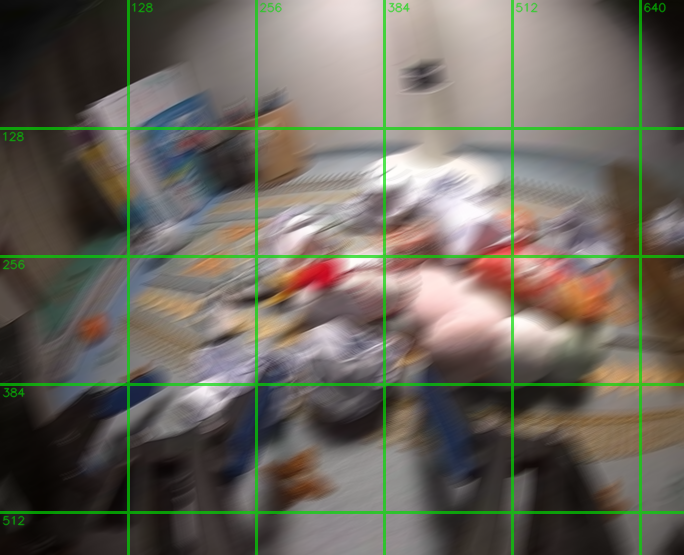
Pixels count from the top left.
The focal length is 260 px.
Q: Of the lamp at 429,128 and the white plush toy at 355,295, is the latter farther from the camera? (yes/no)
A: no
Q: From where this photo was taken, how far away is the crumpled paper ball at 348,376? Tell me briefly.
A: I'd estimate 11.1 cm.
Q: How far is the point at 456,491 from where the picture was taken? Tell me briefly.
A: It's roughly 10.5 cm from the lens.
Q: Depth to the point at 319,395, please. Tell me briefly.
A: It's roughly 11.7 cm from the lens.
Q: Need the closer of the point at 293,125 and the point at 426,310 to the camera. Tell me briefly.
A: Going with the point at 426,310.
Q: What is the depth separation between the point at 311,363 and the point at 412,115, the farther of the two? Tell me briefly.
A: Roughly 13.8 cm.
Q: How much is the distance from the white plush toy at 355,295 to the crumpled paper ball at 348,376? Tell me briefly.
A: My estimate is 3.8 cm.
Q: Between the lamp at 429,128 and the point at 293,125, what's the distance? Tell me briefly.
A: The distance is about 21.2 cm.
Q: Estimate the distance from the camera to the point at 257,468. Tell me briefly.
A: Roughly 13.6 cm.
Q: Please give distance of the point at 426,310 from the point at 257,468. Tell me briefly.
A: It's about 14.6 cm.
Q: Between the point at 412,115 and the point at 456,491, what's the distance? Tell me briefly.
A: About 35.6 cm apart.
